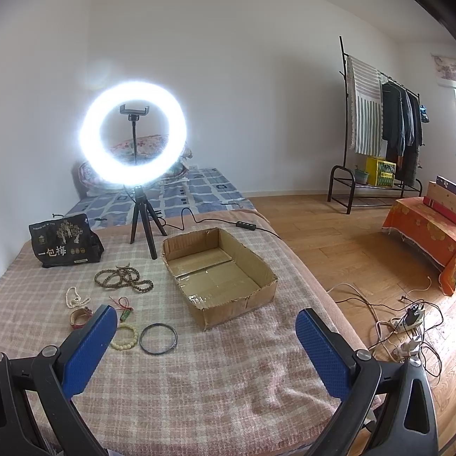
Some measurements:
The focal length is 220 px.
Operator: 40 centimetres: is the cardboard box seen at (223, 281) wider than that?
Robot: No.
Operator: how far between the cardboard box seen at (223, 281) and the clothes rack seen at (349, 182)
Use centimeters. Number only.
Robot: 181.0
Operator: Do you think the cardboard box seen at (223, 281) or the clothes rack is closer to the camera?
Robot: cardboard box
